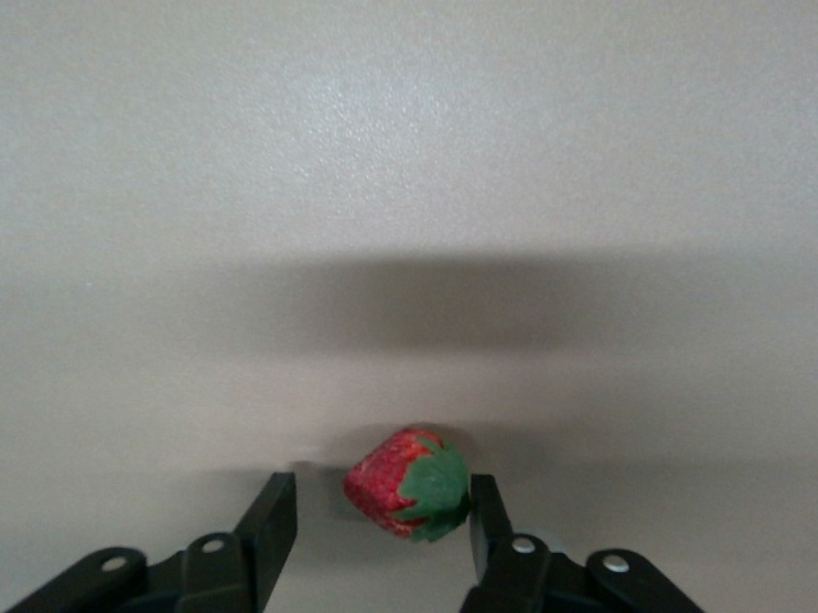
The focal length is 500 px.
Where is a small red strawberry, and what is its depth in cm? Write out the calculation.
Position in the image: (407, 485)
Edge pixels: (378, 447), (451, 529)
Span in the image = sqrt((451 - 378)**2 + (529 - 447)**2) = 110 px
True span ~ 3.1 cm
Depth = focal length * true span / span in the image = 500 * 3.1 / 110 = 14.1 cm
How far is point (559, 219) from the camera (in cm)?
14.2
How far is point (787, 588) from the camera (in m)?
0.160
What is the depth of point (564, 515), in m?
0.159
